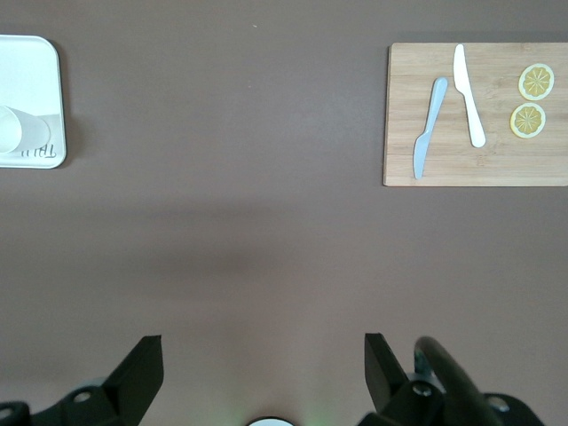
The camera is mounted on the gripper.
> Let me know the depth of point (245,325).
Point (245,325) has a depth from the camera of 0.666 metres.
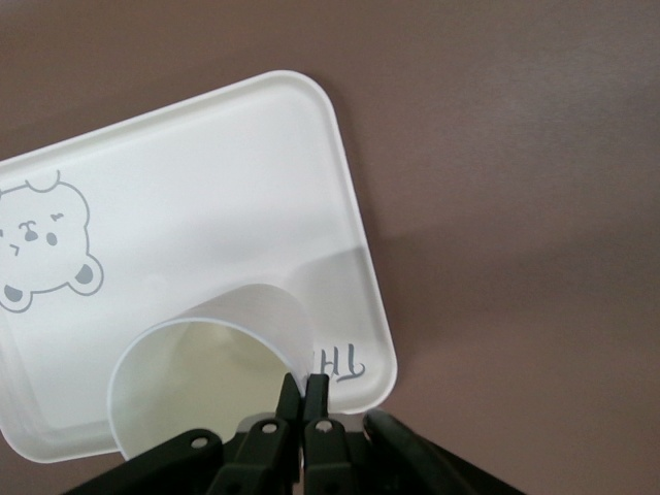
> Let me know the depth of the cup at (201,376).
The cup at (201,376) has a depth from the camera of 0.199 metres.
